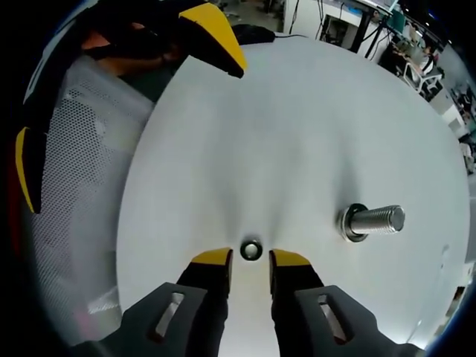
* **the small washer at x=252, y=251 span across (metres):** 0.02
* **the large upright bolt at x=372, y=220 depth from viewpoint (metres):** 0.08
